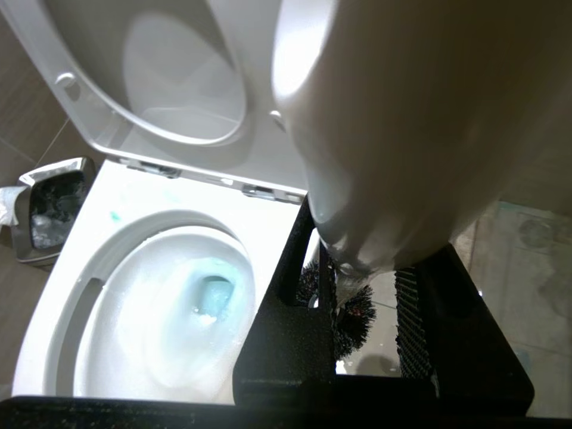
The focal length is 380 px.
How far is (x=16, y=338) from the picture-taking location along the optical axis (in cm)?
98.4

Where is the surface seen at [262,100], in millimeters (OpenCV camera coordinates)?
(-25, -126, 427)

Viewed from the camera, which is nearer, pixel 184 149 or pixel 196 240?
pixel 184 149

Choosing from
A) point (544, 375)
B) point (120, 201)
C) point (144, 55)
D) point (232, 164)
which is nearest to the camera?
point (144, 55)

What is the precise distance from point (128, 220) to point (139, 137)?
0.140m

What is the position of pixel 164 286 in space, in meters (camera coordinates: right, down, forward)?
(-0.222, 0.131, 0.732)

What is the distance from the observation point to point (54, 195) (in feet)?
2.992

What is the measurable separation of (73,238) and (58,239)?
230mm

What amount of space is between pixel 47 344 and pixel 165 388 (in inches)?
7.63

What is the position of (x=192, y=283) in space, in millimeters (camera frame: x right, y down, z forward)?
(-178, 133, 766)

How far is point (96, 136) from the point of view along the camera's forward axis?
625 mm

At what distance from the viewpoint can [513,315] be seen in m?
0.836

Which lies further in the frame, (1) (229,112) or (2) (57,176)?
(2) (57,176)

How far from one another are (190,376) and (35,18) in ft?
1.809

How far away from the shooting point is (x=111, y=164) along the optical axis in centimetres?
68.9

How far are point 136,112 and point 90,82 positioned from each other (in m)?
0.064

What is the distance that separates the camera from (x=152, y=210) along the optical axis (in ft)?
2.117

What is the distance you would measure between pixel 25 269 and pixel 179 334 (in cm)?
48.1

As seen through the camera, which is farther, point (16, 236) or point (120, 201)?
point (16, 236)

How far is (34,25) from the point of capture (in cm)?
45.4

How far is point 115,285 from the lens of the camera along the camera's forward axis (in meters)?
0.682

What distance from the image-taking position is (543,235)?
2.958 feet

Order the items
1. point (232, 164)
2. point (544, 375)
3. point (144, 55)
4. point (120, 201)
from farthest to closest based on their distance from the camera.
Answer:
point (544, 375), point (120, 201), point (232, 164), point (144, 55)
